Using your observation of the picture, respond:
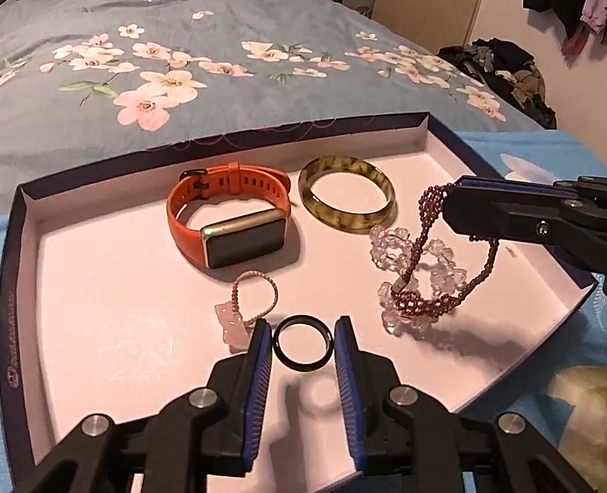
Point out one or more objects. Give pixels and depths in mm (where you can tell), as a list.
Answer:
- pink charm ring [248,302]
- purple bead bracelet [421,299]
- bed [158,34]: 632 mm
- clear crystal bracelet [415,268]
- black ring [302,342]
- bangle [348,201]

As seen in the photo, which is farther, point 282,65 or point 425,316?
point 282,65

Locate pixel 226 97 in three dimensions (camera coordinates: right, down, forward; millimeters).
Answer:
(-98, -191, 427)

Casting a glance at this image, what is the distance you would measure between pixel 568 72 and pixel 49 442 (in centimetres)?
185.7

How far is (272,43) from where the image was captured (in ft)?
2.338

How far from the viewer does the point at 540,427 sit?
137 mm

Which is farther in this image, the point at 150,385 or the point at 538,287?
the point at 538,287

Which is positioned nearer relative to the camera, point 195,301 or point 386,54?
point 195,301

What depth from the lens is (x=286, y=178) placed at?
0.671ft

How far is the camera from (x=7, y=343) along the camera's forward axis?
10.4cm

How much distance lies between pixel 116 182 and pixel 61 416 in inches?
5.14

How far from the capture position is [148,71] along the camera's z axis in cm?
43.1

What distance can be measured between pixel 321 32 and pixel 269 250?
834mm

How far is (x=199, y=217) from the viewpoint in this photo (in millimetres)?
198

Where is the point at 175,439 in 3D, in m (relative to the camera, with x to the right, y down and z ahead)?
(-0.027, 0.040, 0.064)

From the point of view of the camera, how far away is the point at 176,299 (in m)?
0.162

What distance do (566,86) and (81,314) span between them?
1808mm

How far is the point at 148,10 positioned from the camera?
78.3 cm
